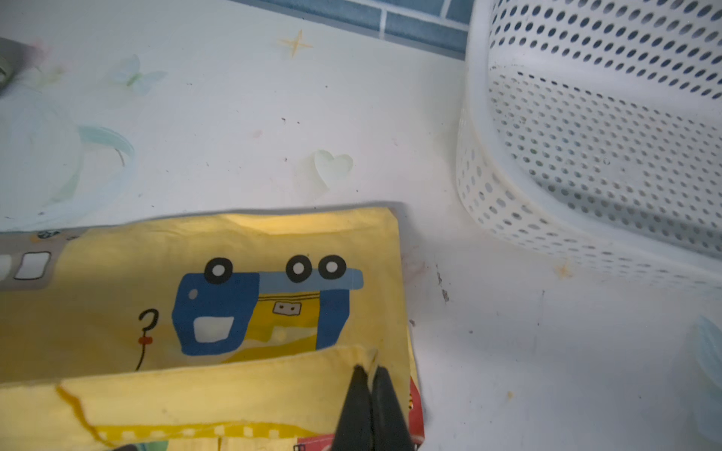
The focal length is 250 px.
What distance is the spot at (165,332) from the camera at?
Around 16.4 centimeters

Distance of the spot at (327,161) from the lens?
Around 22.7 centimeters

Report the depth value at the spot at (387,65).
Around 26.7 centimeters

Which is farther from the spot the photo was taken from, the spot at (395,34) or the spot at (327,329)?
The spot at (395,34)

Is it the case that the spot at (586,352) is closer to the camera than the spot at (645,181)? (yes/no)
Yes

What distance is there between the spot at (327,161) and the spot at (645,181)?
Around 29.8 centimeters

